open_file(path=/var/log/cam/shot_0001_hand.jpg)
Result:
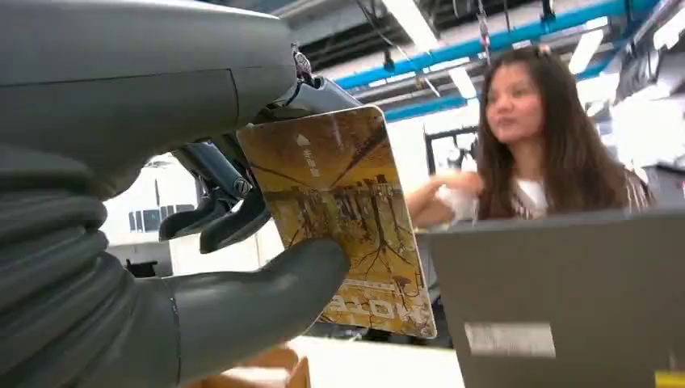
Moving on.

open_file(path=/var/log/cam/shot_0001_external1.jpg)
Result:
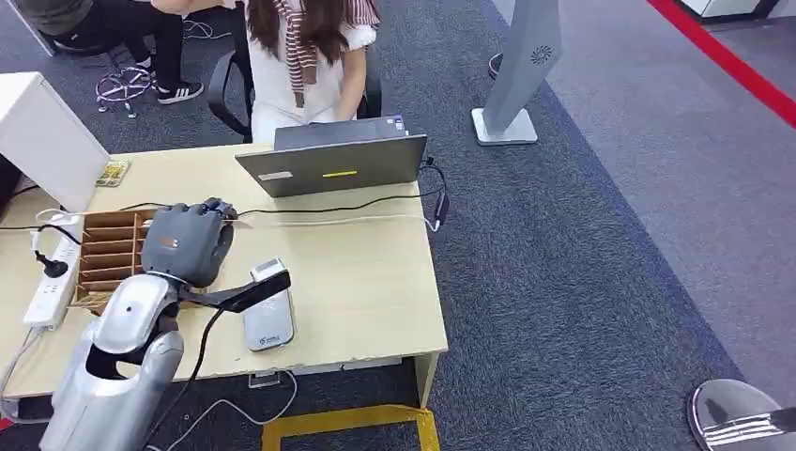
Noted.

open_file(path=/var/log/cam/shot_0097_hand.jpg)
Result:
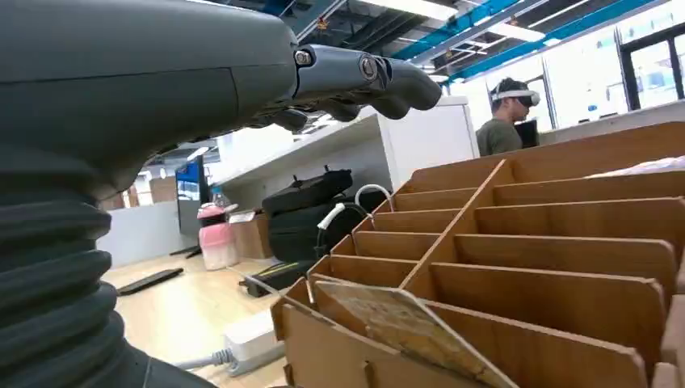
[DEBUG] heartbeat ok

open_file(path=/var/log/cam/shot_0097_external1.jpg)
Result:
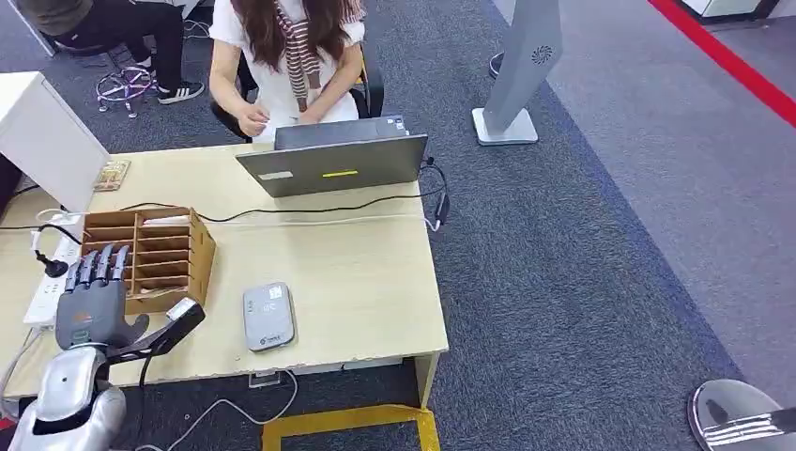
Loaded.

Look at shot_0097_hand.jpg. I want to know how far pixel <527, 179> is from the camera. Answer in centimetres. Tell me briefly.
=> About 23.1 cm from the camera.
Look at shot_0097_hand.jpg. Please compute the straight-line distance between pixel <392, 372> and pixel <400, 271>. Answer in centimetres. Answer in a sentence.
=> The distance is about 6.9 cm.
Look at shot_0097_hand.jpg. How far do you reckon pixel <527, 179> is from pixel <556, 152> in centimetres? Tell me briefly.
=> roughly 2.4 cm
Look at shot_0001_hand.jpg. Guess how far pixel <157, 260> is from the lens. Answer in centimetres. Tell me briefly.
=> 85.2 cm.
